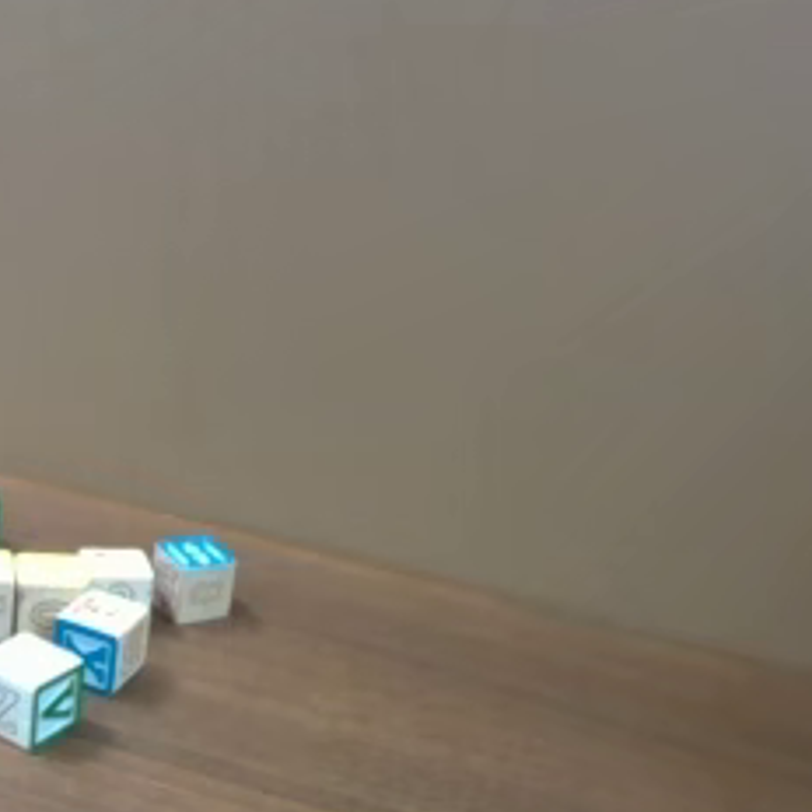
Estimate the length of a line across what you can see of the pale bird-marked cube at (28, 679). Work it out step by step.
Physical size ≈ 4.3 cm
Edge pixels: (28, 635), (28, 747)
Apparent size = 747 − 635 = 112 px
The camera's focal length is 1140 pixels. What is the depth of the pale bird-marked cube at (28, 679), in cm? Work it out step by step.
Depth = focal length × physical size ÷ apparent size = 1140 × 4.3 ÷ 112 = 43.8 cm
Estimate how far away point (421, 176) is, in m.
0.564
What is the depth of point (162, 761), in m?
0.441
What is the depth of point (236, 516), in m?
0.658
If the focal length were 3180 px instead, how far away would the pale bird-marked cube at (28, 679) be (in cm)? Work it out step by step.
Depth = focal length × physical size ÷ apparent size = 3180 × 4.3 ÷ 112 = 122.1 cm
